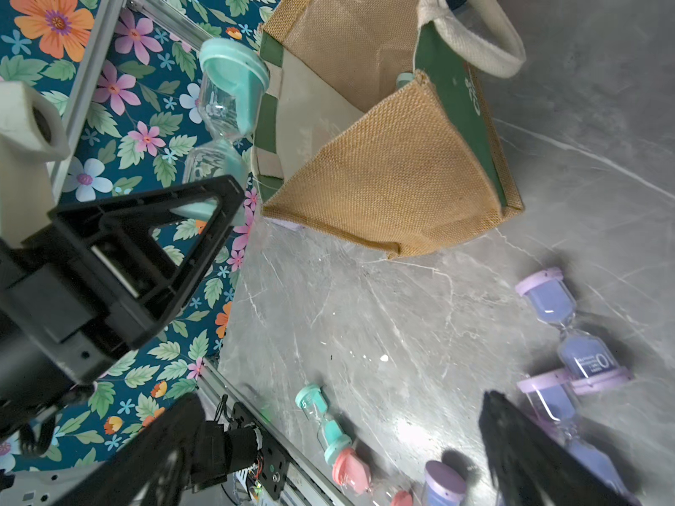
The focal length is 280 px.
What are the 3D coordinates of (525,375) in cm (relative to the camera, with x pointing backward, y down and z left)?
(-30.2, 11.9, -19.6)

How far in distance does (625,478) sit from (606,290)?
14.7 centimetres

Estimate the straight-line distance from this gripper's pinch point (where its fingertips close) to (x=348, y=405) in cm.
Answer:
38.4

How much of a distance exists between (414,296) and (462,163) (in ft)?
0.67

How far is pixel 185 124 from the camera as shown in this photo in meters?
0.68

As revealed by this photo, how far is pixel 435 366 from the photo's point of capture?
1.197ft

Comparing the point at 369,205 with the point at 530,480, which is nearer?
the point at 530,480

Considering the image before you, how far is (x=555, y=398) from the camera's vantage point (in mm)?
259

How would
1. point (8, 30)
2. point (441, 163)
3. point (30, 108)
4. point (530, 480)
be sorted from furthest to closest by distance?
point (8, 30)
point (441, 163)
point (30, 108)
point (530, 480)

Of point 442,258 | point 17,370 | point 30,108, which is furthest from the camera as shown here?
point 442,258

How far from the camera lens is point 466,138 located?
0.23 metres

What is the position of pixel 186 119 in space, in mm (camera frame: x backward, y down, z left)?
(-685, -309, 374)

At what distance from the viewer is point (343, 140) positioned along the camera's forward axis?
21.1cm

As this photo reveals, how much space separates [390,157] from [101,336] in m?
0.21

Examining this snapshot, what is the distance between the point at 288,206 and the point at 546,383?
0.28m

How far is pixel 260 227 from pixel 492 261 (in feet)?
1.78

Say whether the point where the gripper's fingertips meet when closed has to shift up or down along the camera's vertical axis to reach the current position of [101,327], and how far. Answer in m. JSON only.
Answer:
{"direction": "up", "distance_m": 0.019}

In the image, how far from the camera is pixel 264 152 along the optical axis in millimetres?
316

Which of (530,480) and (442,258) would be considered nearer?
(530,480)

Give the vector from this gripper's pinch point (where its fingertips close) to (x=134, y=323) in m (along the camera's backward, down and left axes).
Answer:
(-0.028, -0.020, 0.089)

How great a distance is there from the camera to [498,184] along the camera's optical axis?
1.075ft

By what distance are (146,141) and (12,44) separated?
22.7 cm

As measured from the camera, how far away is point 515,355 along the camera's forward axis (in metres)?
0.31

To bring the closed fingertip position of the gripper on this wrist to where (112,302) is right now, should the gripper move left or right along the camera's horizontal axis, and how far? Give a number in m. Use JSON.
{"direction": "left", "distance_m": 0.096}

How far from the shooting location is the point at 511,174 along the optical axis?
0.34 m

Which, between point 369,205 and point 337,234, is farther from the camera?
point 337,234

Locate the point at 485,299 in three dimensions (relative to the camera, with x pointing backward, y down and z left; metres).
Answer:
(-0.342, 0.051, -0.176)
